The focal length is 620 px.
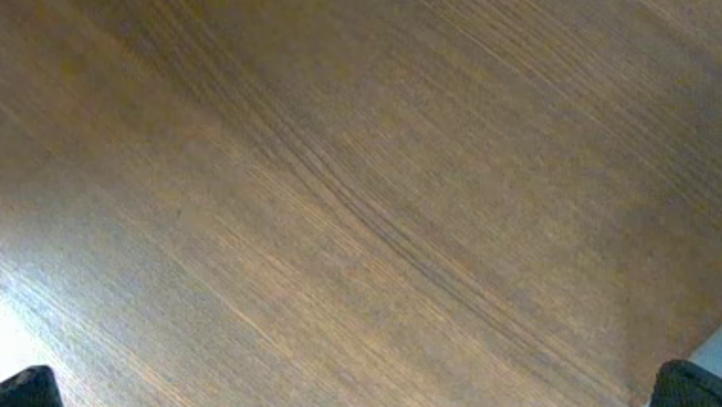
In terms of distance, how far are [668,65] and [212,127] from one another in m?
0.349

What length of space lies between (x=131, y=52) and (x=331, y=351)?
10.79 inches

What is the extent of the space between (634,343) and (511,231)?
0.386 feet

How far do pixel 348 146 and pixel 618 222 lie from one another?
8.14 inches

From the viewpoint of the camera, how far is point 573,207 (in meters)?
0.451

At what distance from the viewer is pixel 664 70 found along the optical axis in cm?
45.7

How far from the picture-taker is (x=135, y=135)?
0.466 m

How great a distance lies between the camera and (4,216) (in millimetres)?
464

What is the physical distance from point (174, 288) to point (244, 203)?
0.265 ft

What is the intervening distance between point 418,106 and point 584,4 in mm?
152

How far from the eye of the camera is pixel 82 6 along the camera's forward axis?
47.6cm

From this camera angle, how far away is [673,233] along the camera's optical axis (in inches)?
17.60

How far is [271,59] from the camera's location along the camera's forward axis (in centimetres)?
46.8

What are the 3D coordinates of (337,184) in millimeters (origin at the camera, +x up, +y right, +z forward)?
(14, -17, 458)

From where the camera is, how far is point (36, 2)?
477 millimetres

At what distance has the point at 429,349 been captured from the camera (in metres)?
0.446

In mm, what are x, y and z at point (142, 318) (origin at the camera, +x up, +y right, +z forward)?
(-84, -160, 455)

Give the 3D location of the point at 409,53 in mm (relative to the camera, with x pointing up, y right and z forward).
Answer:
(114, 37, 465)
